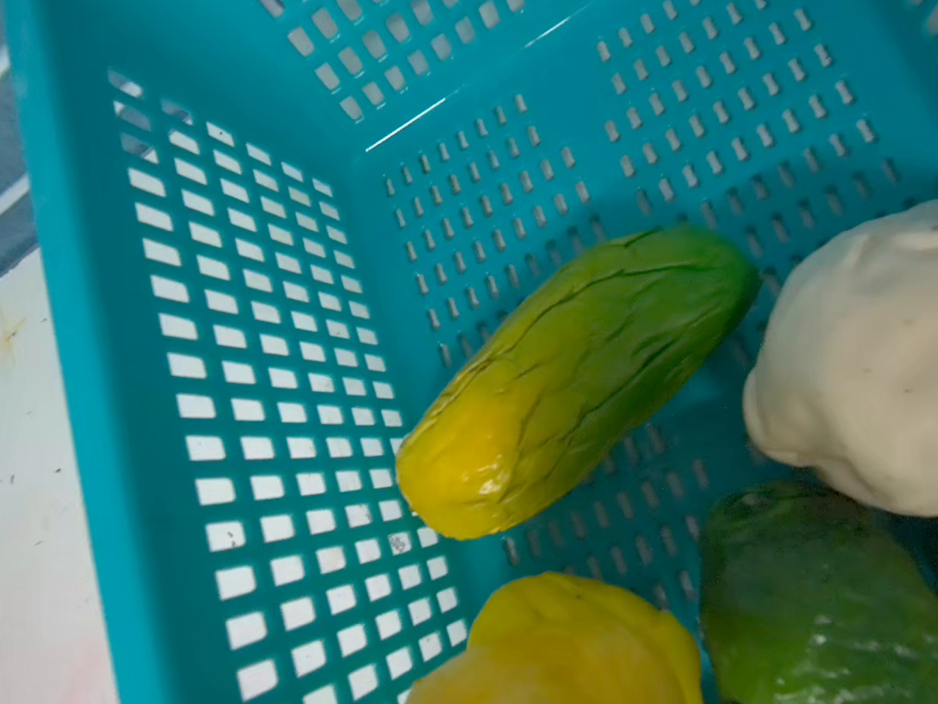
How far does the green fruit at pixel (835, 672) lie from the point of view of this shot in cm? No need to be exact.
About 11 centimetres
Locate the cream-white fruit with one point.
(932, 350)
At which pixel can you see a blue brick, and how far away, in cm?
Blue brick not found
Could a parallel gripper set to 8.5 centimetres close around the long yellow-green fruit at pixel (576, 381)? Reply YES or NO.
YES
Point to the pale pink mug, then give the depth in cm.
Not in view
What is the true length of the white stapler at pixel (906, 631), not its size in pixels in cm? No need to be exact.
Can't see any white stapler
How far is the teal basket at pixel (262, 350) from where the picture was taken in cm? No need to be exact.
About 15 centimetres
